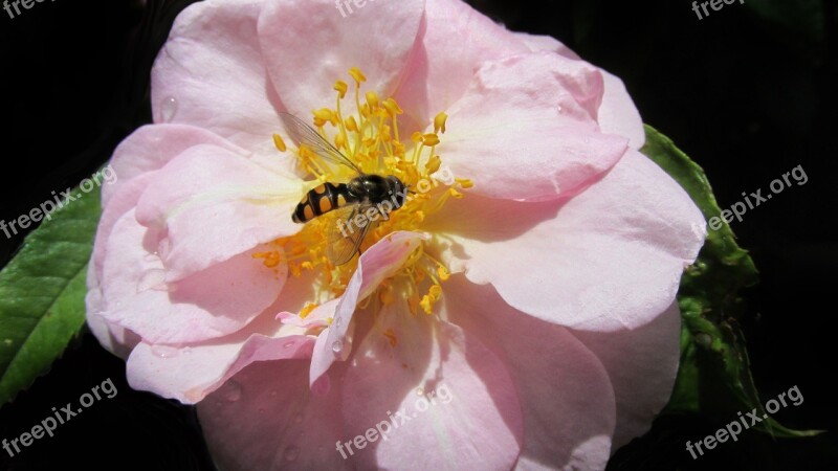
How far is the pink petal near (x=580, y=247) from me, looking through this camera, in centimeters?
It's about 11.0 cm away.
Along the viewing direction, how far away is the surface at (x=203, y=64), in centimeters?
Close to 12.2 cm.
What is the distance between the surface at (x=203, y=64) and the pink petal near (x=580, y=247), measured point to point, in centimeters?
It comes to 4.4 cm.
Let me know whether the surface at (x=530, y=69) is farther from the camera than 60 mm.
yes
